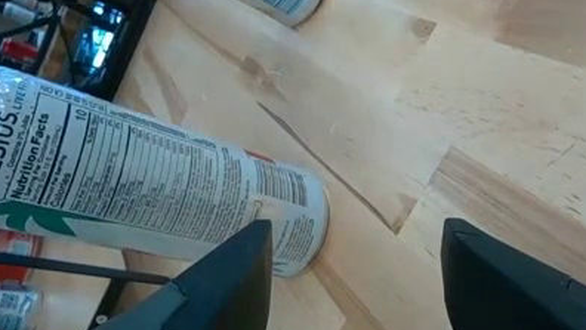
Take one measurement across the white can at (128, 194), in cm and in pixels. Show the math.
Real span ≈ 5.2 cm
Opposite edges: (112, 245), (154, 119)
Apparent span = √((154 − 112)² + (245 − 119)²) = 133 px
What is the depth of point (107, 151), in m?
0.17
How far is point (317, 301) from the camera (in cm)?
23.5
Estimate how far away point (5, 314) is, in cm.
45.4
